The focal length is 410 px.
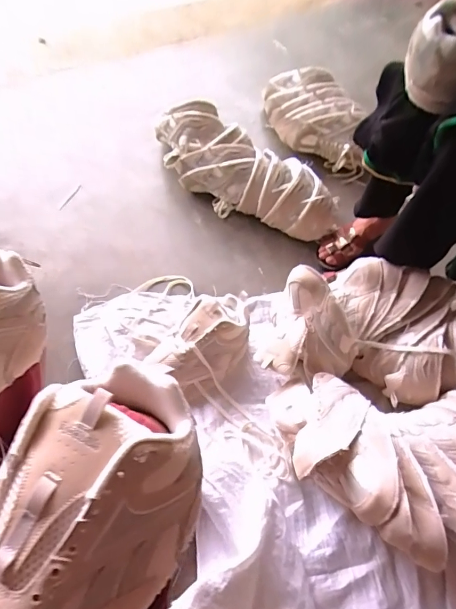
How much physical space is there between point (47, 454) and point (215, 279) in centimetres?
73.5

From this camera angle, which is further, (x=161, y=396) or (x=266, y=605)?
(x=266, y=605)

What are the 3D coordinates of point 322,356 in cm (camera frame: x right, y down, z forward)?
(16.7, 9.2, 73.0)

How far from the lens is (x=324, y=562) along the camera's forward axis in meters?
0.642

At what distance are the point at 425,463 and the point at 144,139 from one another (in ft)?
3.268

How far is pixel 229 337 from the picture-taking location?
776mm

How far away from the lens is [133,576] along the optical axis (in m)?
0.261

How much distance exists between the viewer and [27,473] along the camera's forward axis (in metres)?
0.258

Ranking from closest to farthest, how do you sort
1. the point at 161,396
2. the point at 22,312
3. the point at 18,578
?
the point at 18,578 → the point at 161,396 → the point at 22,312

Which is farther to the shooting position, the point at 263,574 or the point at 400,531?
the point at 263,574

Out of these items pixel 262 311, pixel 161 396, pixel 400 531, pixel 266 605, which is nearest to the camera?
pixel 161 396

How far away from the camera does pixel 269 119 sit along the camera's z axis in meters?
1.147

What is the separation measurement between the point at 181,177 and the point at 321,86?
1.410 ft

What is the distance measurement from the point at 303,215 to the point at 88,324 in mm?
524

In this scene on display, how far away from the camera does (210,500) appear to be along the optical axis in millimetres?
655

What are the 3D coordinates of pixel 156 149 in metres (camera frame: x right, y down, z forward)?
(-0.191, -0.416, 1.108)

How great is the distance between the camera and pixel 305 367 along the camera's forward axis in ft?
2.458

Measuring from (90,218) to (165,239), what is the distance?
0.621 feet

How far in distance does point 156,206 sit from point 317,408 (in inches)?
25.57

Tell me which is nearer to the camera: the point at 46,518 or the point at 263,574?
the point at 46,518

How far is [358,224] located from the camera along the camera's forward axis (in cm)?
93.3

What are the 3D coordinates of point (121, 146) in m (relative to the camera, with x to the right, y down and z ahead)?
(-0.311, -0.459, 1.201)

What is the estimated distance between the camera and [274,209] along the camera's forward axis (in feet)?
3.129
